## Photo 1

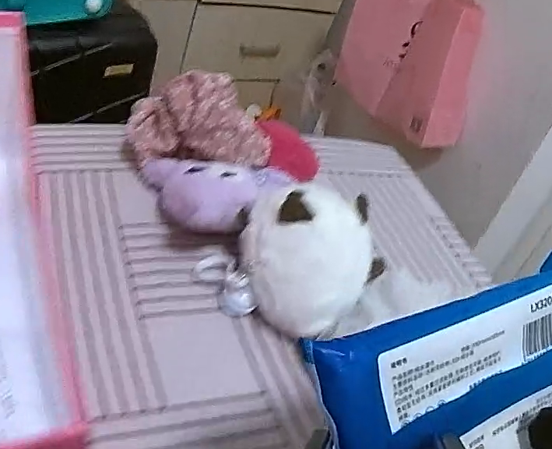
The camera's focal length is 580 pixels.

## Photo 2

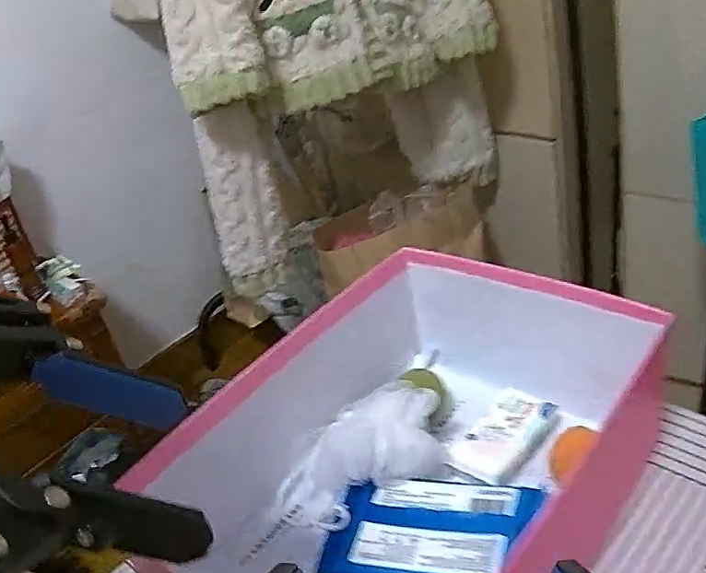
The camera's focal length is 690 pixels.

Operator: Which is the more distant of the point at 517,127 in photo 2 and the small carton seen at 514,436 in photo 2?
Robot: The point at 517,127 in photo 2, I'd say.
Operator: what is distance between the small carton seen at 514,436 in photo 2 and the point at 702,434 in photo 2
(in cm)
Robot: 13.5 cm or so.
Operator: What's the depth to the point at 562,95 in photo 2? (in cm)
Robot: Somewhere near 119.1 cm.
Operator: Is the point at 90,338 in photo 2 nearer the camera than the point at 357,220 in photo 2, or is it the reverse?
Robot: The point at 90,338 in photo 2, I think.
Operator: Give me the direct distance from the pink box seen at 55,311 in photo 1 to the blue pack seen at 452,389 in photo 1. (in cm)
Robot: Roughly 11.9 cm.
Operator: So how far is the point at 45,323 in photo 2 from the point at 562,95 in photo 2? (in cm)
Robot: Best guess: 113.2 cm.
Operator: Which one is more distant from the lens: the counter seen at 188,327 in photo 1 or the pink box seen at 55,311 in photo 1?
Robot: Probably the counter.
